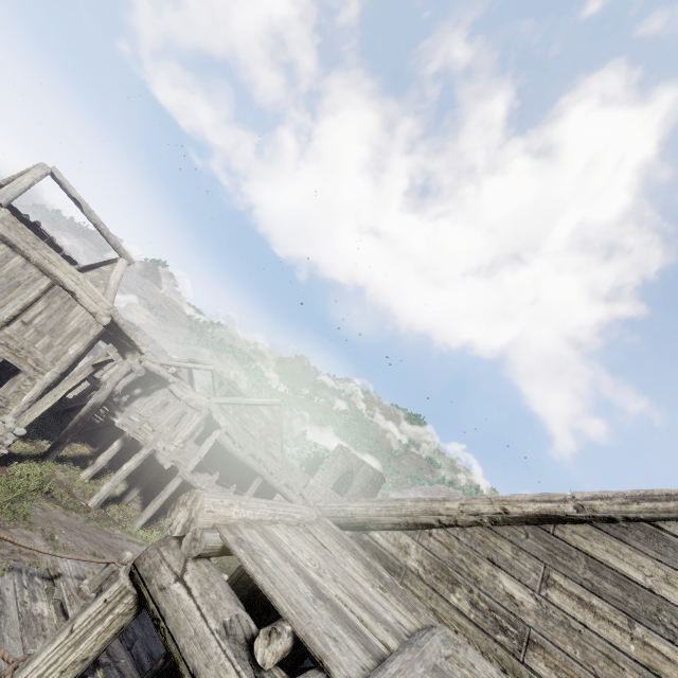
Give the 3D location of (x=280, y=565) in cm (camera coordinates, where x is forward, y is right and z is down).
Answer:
(340, -59, 227)

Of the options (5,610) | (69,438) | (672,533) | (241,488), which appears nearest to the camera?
(672,533)

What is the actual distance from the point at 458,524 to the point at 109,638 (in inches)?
161

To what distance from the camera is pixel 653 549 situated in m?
3.94

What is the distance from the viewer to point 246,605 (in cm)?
448

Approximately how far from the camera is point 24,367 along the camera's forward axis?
12188 millimetres

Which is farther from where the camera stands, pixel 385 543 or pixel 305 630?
pixel 385 543

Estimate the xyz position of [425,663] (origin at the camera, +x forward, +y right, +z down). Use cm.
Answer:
(300, 76, 287)

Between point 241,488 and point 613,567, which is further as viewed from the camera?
point 241,488

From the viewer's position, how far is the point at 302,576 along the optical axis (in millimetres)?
3434

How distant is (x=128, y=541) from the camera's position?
12500 mm

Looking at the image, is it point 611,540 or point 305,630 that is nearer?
point 305,630

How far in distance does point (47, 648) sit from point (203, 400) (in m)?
17.2

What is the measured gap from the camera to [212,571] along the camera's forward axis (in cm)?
315

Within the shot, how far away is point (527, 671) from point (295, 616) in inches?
115

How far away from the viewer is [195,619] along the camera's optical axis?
2.73m

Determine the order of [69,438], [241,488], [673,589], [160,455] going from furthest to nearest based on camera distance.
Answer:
[241,488], [160,455], [69,438], [673,589]

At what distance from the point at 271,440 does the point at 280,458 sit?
1827mm

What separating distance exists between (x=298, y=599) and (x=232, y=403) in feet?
59.6

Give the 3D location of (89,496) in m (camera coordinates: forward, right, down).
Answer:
(13.81, -10.17, 6.41)

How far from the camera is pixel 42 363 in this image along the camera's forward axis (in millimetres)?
12602

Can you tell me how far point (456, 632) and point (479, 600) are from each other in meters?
0.46

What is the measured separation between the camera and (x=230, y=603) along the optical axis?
2918mm
